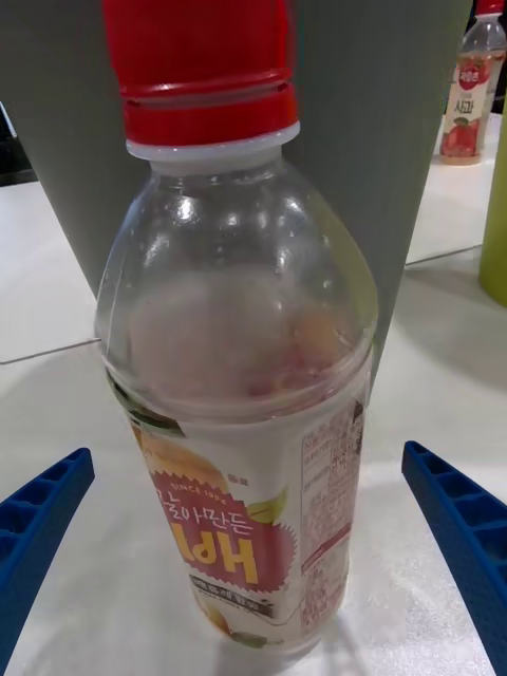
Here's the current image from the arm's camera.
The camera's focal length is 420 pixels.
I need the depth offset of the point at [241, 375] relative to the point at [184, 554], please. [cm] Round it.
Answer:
Approximately -6 cm
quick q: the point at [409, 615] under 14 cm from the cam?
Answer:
No
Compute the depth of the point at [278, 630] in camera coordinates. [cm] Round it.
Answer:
Approximately 15 cm
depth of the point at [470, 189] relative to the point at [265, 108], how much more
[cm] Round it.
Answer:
Approximately 48 cm
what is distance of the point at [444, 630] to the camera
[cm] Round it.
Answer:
Approximately 17 cm
